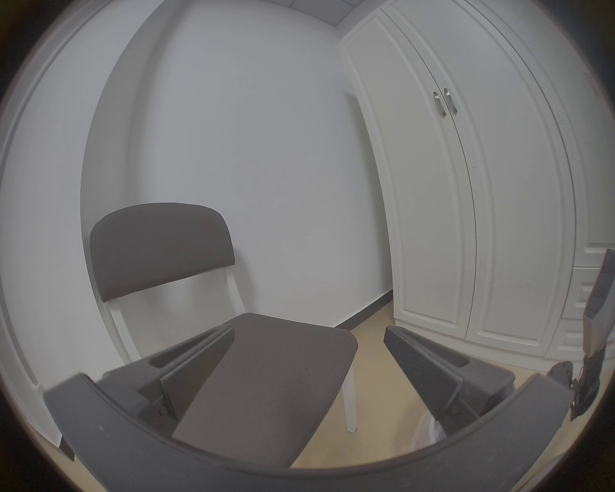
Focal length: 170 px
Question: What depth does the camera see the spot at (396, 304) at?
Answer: About 79.6 centimetres

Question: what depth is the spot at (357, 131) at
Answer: About 96.1 centimetres

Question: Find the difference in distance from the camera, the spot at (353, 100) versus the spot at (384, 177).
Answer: About 24.5 centimetres

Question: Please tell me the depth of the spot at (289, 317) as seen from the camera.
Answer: About 72.3 centimetres

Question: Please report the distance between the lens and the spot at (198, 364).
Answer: About 5.7 centimetres

